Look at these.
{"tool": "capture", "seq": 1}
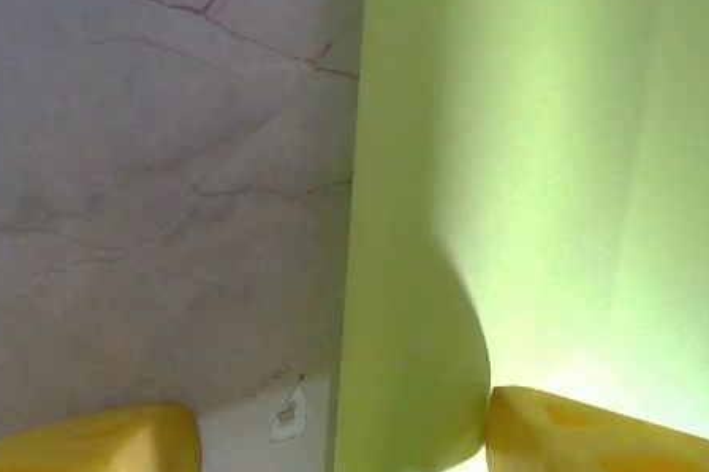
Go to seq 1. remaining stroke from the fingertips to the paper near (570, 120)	1.3 centimetres.
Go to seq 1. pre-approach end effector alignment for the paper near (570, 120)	Right 3.3 centimetres; up 4.3 centimetres.
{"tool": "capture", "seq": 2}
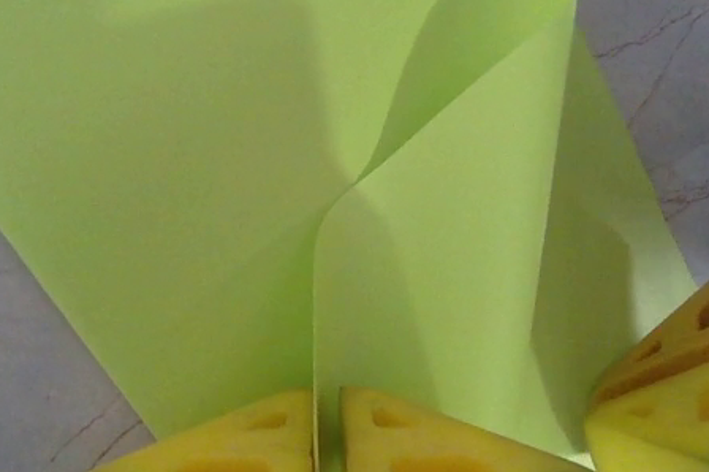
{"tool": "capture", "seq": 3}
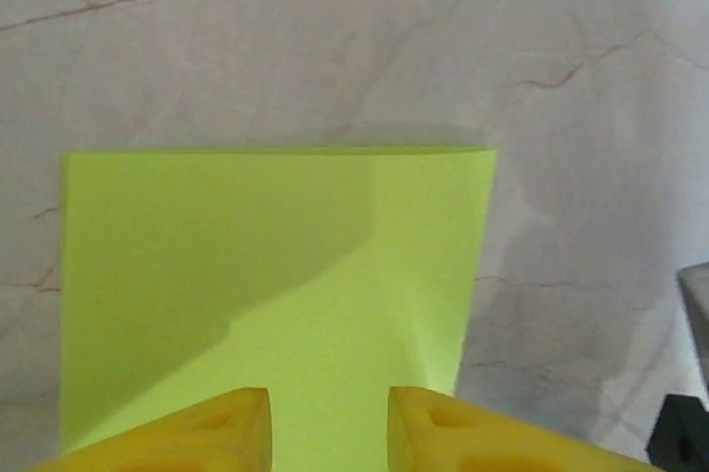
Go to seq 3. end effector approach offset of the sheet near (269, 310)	2.5 centimetres.
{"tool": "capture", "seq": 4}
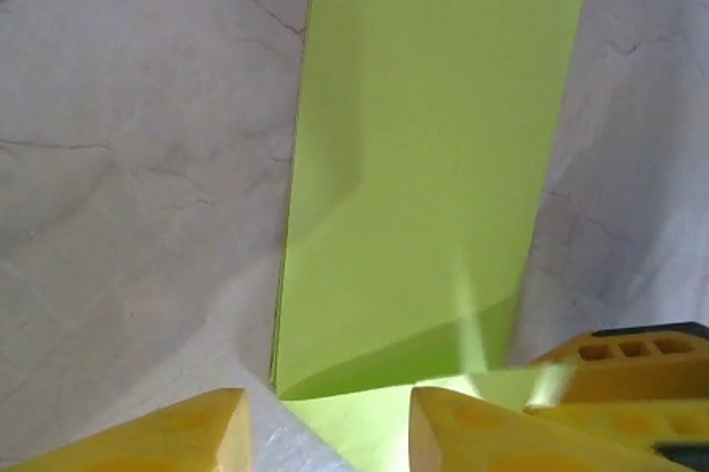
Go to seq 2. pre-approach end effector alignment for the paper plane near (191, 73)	Left 1.9 centimetres; up 4.8 centimetres.
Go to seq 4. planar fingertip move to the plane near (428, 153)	Right 2.3 centimetres; up 1.7 centimetres.
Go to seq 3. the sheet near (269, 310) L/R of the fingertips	Left.
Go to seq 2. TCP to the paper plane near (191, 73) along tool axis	1.7 centimetres.
